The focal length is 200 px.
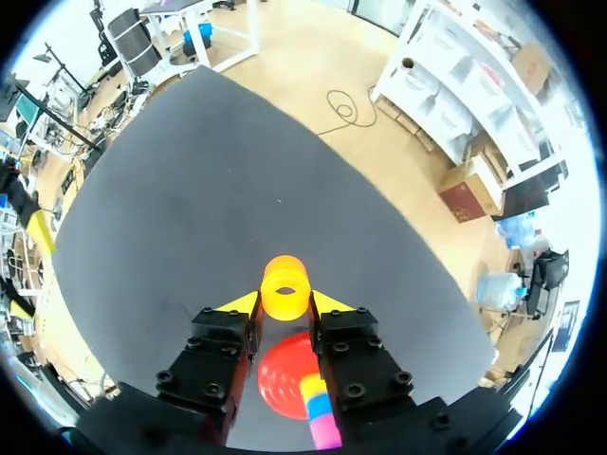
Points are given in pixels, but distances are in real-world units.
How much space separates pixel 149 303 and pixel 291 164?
1.064 feet

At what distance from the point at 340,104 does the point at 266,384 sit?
1.492 meters

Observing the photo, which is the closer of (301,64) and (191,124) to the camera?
(191,124)

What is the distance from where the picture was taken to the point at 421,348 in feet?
0.830

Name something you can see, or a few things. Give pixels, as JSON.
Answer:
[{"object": "orange cylinder", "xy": [285, 287]}]

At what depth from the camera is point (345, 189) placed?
0.969 ft

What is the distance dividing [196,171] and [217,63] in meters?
1.618

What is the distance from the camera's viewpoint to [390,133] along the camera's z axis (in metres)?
1.189

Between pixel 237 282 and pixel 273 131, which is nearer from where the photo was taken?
pixel 237 282

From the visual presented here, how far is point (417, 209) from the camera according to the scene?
1.102 m

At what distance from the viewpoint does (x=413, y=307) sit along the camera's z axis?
0.874 ft

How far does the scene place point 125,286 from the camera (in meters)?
0.245

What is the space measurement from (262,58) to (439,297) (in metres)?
1.898

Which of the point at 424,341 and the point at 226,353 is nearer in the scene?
the point at 226,353

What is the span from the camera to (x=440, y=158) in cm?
118.6

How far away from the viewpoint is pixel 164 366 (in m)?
0.224

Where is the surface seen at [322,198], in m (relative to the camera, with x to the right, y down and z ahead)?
(0.045, -0.034, 0.291)

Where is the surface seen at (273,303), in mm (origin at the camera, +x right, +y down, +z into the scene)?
(-12, 55, 125)
